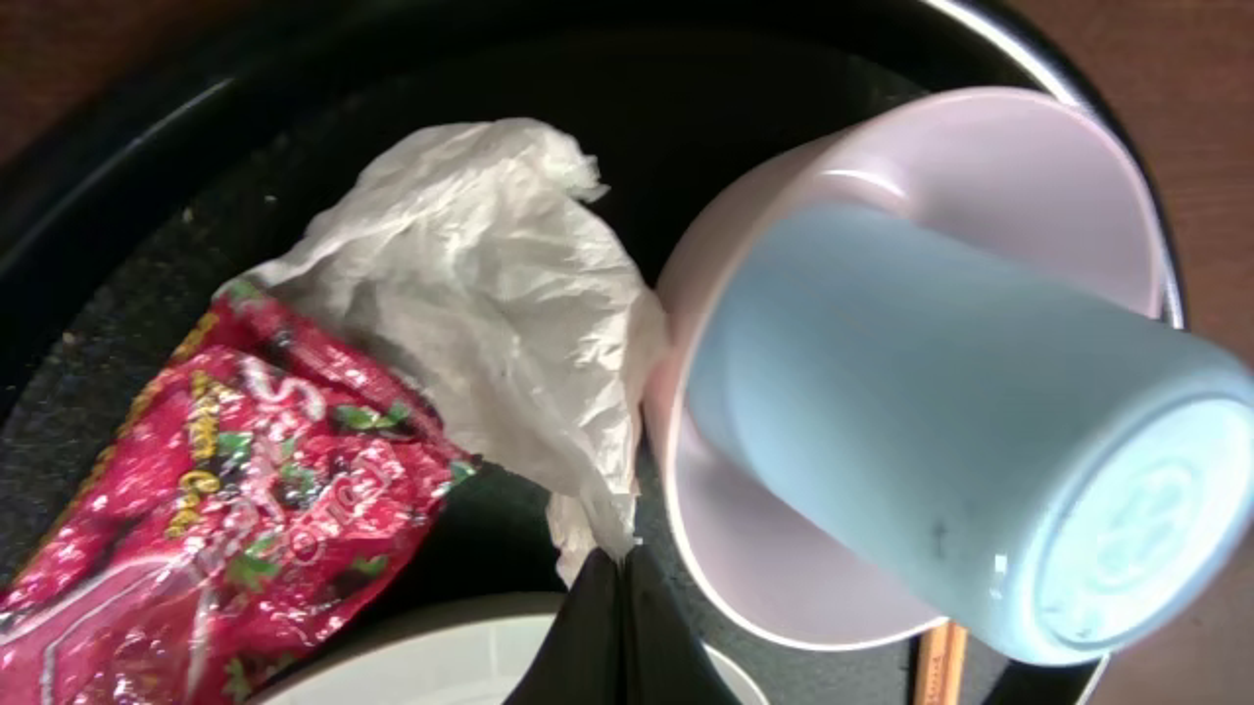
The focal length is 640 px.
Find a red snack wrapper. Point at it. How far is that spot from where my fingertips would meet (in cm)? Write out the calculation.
Where the fingertips would meet: pixel (623, 579), depth ~ 9.5 cm
Red snack wrapper: pixel (249, 516), depth ~ 11.8 cm
Ahead = object depth - fingertip depth = 11.8 - 9.5 = 2.3 cm
Right of the fingertips ~ -7.0 cm
Down from the fingertips ~ -0.3 cm
Distance = sqrt(ahead**2 + right**2 + down**2) = sqrt(2.3**2 + (-7.0)**2 + (-0.3)**2) = 7.4 cm
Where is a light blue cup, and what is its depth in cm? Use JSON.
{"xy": [990, 423], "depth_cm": 9.0}
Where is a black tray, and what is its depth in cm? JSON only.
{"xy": [177, 185], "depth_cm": 10.9}
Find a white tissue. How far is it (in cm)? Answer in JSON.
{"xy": [463, 273], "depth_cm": 12.0}
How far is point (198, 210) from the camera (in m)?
0.116
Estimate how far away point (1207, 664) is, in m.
0.322
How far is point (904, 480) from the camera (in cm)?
9.8
